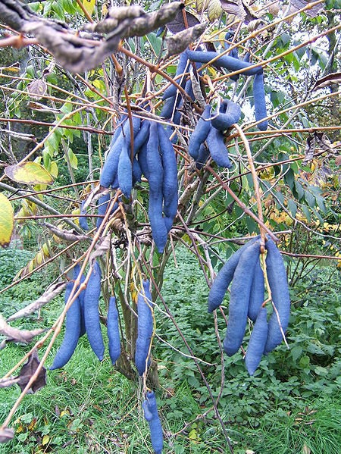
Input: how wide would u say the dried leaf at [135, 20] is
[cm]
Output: 1.6 centimeters.
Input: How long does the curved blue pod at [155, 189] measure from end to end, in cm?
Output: 10.9 centimeters.
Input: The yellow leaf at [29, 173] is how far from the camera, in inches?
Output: 21.0 inches.
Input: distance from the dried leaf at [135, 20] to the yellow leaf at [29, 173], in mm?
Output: 228 millimeters.
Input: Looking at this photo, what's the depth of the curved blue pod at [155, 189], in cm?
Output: 52.6 centimeters.
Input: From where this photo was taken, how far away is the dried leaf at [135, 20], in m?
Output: 0.340 meters.
